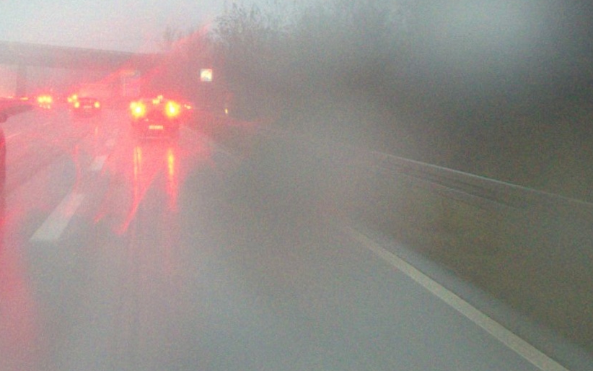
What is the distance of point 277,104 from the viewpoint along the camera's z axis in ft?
209

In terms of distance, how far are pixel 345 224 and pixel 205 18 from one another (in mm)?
50000

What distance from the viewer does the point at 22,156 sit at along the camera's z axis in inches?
564

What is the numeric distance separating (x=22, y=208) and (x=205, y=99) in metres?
49.3

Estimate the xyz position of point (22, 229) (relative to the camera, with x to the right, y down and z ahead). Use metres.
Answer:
(-3.40, 0.53, 14.28)

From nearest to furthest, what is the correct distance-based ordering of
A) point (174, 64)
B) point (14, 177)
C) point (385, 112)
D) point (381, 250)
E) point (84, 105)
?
point (381, 250)
point (14, 177)
point (385, 112)
point (174, 64)
point (84, 105)

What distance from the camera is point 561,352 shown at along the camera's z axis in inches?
288

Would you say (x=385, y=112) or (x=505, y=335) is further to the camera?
(x=385, y=112)

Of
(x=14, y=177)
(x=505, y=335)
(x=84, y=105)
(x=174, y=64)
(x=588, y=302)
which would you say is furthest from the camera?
(x=84, y=105)

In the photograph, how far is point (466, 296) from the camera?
31.2 feet

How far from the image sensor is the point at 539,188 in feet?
98.5

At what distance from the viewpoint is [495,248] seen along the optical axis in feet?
39.1

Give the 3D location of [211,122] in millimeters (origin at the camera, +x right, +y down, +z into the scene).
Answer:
(-4658, -3277, 63630)

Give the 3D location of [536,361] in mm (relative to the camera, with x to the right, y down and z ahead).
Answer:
(1426, 999, 7236)

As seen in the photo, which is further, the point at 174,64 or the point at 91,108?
the point at 91,108

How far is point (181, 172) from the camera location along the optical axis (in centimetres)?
6351

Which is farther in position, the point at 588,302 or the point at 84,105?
the point at 84,105

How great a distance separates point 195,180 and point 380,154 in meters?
18.4

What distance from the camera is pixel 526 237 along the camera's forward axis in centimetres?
1256

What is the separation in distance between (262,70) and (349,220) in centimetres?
4922

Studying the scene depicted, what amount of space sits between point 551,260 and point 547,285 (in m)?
1.14

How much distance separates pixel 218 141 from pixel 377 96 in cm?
1425

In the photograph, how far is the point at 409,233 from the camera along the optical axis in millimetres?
13174
